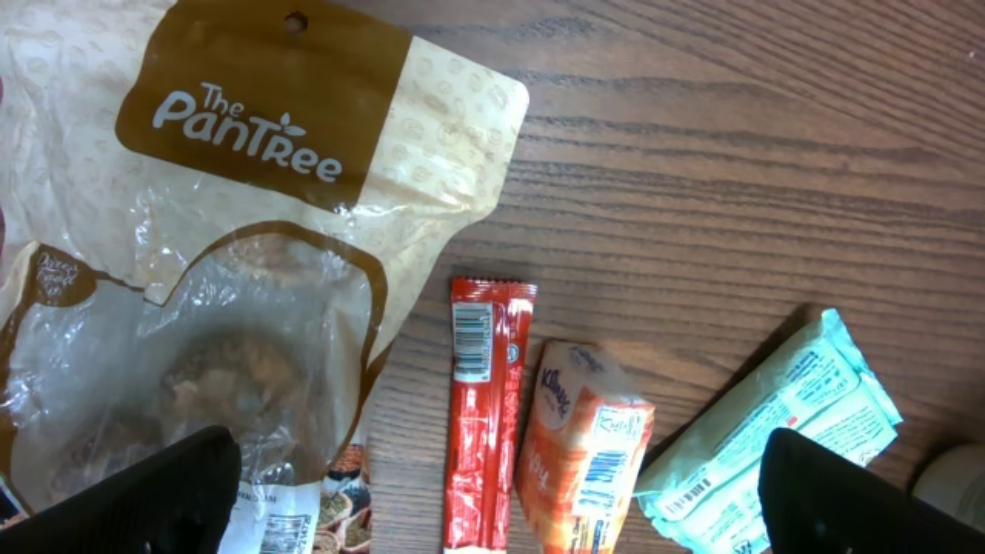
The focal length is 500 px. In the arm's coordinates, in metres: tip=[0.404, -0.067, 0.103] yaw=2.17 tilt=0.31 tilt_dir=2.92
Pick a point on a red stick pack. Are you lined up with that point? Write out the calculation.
Red stick pack: pixel (490, 302)
Where the gripper would land: (428, 297)
Offset right in the picture ≈ 0.024 m
Offset up in the picture ≈ -0.001 m
Picture right, in the arm's axes = (cos(yaw), sin(yaw)) = (cos(2.17), sin(2.17)) = (-0.564, 0.826)
Picture up, in the arm's axes = (-sin(yaw), cos(yaw)) = (-0.826, -0.564)
Move = offset right × picture right + offset up × picture up = 0.024 × (-0.564, 0.826) + (-0.001) × (-0.826, -0.564) = (-0.013, 0.020) m
New position = tip + move = (0.404, -0.067) + (-0.013, 0.020) = (0.391, -0.047) m
Distance to move = √((-0.013)² + 0.020²) = 0.024 m
Lined up (within 0.02 m)? 0.024 ≥ 0.02, so no
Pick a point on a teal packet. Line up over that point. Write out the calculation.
Teal packet: pixel (811, 393)
Where the gripper would land: (428, 297)
Offset right in the picture ≈ 0.169 m
Offset up in the picture ≈ -0.048 m
Picture right, in the arm's axes = (cos(yaw), sin(yaw)) = (cos(2.17), sin(2.17)) = (-0.564, 0.826)
Picture up, in the arm's axes = (-sin(yaw), cos(yaw)) = (-0.826, -0.564)
Move = offset right × picture right + offset up × picture up = 0.169 × (-0.564, 0.826) + (-0.048) × (-0.826, -0.564) = (-0.056, 0.167) m
New position = tip + move = (0.404, -0.067) + (-0.056, 0.167) = (0.348, 0.100) m
Distance to move = √((-0.056)² + 0.167²) = 0.176 m
Lined up to begin with (within 0.02 m)? 0.176 ≥ 0.02, so no
